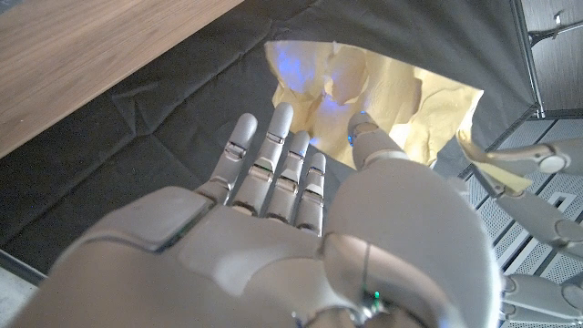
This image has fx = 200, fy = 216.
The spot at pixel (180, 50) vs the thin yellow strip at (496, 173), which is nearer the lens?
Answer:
thin yellow strip at (496, 173)
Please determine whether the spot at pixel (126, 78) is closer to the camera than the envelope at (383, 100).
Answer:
no
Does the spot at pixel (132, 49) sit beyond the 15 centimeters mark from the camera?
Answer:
yes
